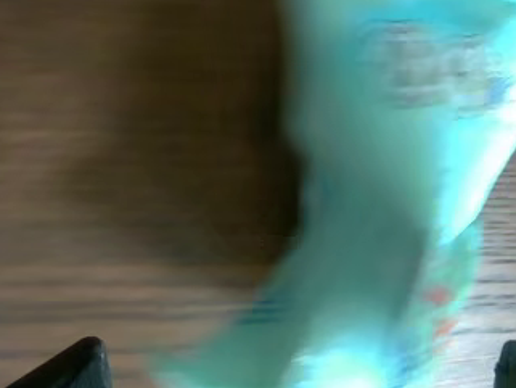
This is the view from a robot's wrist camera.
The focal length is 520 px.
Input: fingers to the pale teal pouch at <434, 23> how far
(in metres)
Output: ~0.070 m.
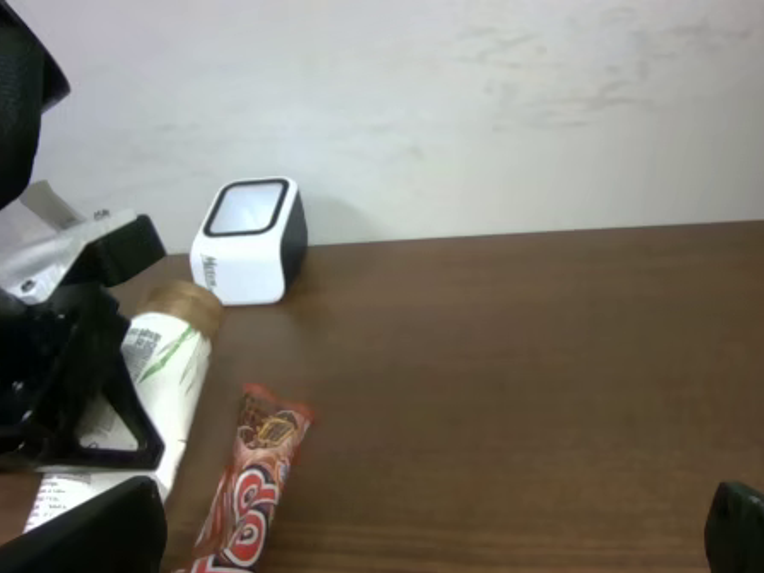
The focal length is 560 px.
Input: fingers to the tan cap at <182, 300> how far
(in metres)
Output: ~0.261 m.
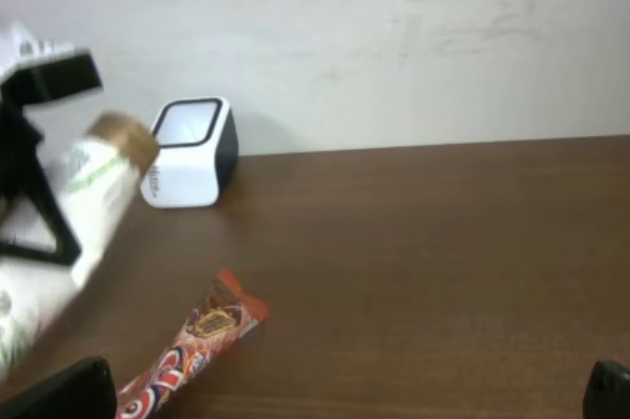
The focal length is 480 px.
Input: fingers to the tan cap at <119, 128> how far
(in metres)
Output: ~0.285 m.
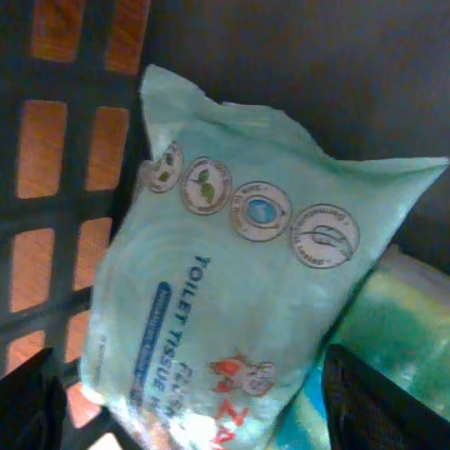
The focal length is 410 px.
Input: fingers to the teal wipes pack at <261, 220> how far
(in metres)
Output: ~0.039 m.
